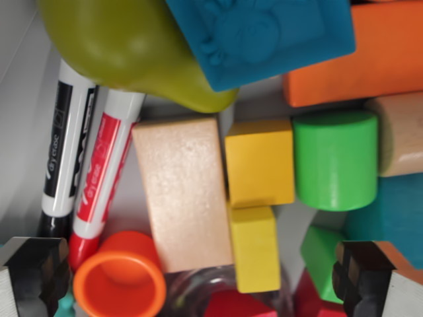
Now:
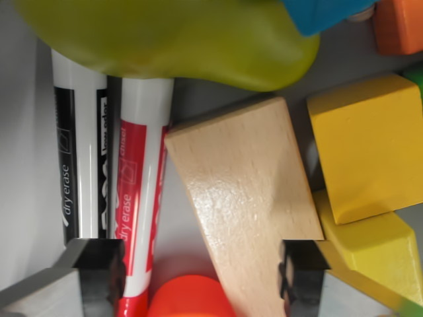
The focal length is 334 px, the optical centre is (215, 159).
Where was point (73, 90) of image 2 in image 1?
[71, 86]
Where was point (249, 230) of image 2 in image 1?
[178, 203]
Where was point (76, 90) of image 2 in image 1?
[74, 86]
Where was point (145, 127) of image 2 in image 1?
[119, 121]
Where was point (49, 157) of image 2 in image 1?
[44, 127]
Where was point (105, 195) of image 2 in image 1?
[80, 161]
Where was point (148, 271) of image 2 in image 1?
[103, 222]
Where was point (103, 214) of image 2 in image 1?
[76, 175]
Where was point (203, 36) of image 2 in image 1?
[164, 77]
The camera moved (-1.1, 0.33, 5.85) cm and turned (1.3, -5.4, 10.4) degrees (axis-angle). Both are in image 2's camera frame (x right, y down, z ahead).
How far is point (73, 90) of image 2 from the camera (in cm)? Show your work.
Same point in image 1: (71, 86)
Lens distortion: small
Without the rotation = (71, 86) rotated by (-1.3, 5.4, -10.4) degrees = (98, 120)
Disparity in y = 120 − 90 = 30 px
Pixels from centre = 120 − 159 = -39 px
Depth = (focal length × move down − pixels from centre × move ahead) / disparity = (334 × 0.33 − (-39) × 5.85) / 30 = (110.22 − (-228.15)) / 30 = 338.37 / 30 = 11.3 cm
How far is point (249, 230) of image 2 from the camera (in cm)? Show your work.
Same point in image 1: (178, 203)
Lens distortion: small
Without the rotation = (178, 203) rotated by (-1.3, 5.4, -10.4) degrees = (219, 214)
Disparity in x = 219 − 249 = -30 px
Pixels from centre = 219 − 215 = 4 px
Depth = (focal length × move right − pixels from centre × move ahead) / disparity = (334 × (-1.1) − 4 × 5.85) / (-30) = (-367.4 − 23.4) / (-30) = -390.8 / (-30) = 13.0 cm
